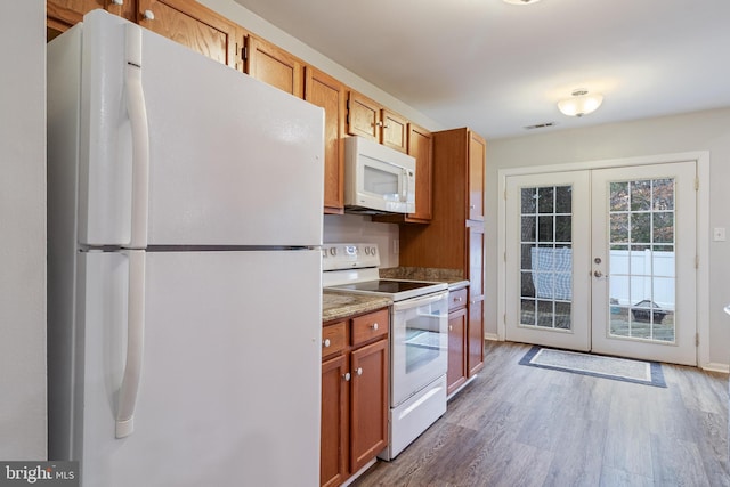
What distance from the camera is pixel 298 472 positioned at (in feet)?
4.37

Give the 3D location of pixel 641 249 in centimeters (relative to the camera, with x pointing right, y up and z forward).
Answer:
(277, -6, 396)

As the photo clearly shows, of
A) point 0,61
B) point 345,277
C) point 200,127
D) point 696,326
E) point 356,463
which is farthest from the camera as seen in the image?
point 696,326

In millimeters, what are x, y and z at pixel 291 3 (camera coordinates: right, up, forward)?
(-389, 1268, 2092)

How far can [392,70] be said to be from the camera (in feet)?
9.48

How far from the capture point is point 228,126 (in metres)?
1.08

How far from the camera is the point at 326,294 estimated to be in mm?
2346

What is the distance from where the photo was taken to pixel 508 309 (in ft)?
15.3

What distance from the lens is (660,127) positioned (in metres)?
3.86

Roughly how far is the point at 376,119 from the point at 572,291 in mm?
3044

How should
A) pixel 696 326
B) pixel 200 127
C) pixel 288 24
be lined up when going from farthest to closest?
pixel 696 326 → pixel 288 24 → pixel 200 127

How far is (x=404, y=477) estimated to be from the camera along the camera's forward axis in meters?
2.04

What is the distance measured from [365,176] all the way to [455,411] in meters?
1.78

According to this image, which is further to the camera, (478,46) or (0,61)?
(478,46)

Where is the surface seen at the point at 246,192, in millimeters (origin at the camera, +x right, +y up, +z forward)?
(-339, 147, 1134)

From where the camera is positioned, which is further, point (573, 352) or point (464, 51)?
point (573, 352)

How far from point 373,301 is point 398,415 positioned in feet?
2.32

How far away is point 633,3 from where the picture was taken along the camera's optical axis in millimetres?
2041

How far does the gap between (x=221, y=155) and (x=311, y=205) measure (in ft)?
1.23

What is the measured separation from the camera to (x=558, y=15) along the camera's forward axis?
2.15 metres

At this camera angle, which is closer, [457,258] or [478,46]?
[478,46]

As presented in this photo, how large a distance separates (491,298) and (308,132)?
3961 millimetres

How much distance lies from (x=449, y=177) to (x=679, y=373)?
2772 millimetres
